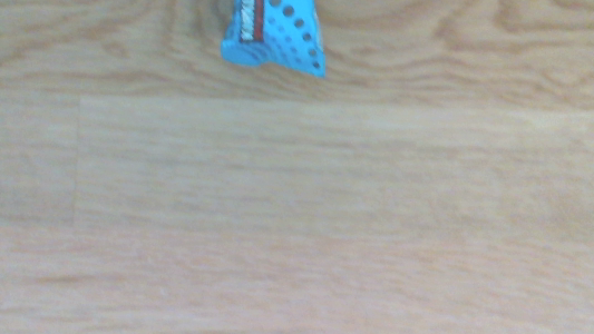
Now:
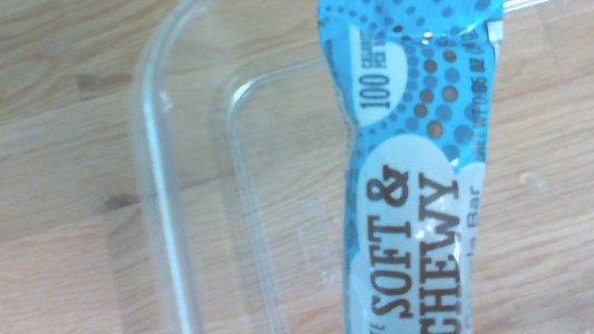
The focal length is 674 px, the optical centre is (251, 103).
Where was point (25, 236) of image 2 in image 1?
[586, 230]
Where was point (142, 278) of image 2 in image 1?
out of view
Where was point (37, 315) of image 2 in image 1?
[586, 318]
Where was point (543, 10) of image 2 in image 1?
out of view
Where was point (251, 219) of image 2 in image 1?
out of view
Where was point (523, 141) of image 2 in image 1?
out of view
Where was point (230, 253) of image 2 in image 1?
out of view
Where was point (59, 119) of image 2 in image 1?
out of view
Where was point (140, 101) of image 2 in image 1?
out of view
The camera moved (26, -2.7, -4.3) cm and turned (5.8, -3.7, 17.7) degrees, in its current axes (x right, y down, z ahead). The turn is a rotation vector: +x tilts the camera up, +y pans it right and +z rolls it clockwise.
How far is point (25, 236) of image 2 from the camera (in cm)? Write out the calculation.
Same point in image 1: (586, 230)
Lens distortion: small
Corrected for the turn = (586, 230) rotated by (-5.8, 3.7, -17.7) degrees = (683, 185)
Disparity in x = 683 - 25 = 658 px
Pixels from centre = 683 - 251 = 432 px
Depth = (focal length * move right - pixels from centre * move ahead) / disparity = (674 * 26 - 432 * (-4.3)) / 658 = (17524 - (-1857.6)) / 658 = 19381.6 / 658 = 29.5 cm
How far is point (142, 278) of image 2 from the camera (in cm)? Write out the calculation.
Same point in image 1: out of view, so can't triangulate
Estimated depth: about 28.9 cm
